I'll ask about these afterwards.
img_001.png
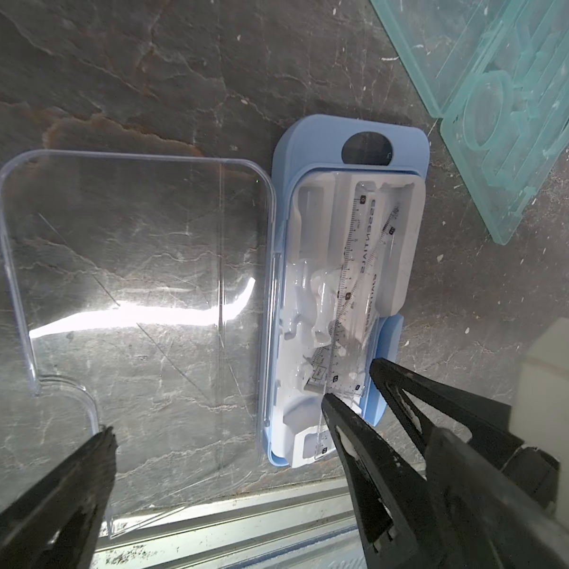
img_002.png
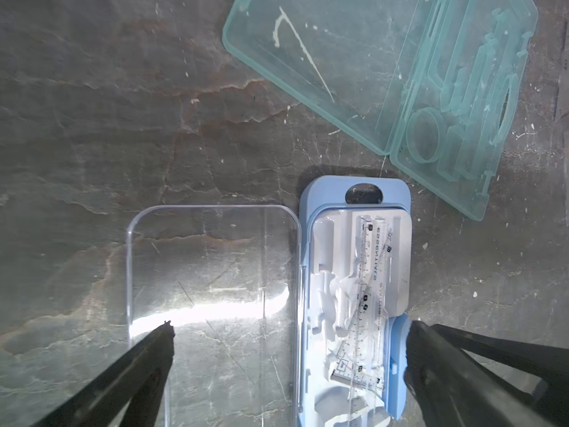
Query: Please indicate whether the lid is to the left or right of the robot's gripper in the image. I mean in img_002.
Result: right
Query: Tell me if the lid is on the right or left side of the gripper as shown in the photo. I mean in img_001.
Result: left
